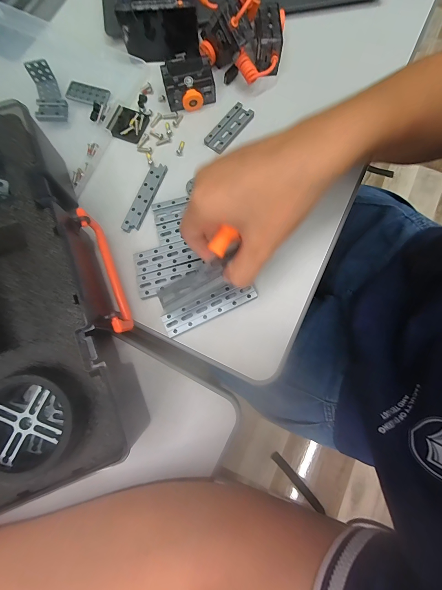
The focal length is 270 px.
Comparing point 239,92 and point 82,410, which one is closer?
point 82,410

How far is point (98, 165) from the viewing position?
1.026 ft

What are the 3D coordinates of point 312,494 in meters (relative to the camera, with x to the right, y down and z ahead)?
(0.254, 0.553, 0.763)

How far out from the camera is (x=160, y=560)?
18.8 centimetres

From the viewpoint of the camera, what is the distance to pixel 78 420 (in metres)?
0.197

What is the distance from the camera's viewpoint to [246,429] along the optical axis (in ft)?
2.669

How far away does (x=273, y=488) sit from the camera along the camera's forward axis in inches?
30.82

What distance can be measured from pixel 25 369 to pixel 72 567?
14.4 cm

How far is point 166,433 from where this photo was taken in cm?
25.4

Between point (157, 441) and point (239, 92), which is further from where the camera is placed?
point (239, 92)

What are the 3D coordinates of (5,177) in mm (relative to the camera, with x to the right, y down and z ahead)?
(-178, -97, 227)

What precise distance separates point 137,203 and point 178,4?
21.4 centimetres

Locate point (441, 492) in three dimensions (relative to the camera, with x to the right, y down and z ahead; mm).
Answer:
(136, 122, 170)

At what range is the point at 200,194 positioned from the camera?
18.0 cm

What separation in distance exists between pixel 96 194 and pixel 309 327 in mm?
342

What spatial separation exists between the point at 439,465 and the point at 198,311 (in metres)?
0.213

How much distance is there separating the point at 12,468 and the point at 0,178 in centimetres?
21.8

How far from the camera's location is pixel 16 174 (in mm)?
227

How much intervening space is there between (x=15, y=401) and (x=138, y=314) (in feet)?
0.386

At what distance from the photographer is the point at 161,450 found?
25.0 cm

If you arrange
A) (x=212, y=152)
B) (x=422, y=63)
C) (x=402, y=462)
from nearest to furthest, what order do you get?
(x=402, y=462) → (x=422, y=63) → (x=212, y=152)

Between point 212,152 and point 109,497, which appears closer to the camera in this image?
point 109,497

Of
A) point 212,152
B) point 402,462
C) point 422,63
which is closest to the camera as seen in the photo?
point 402,462
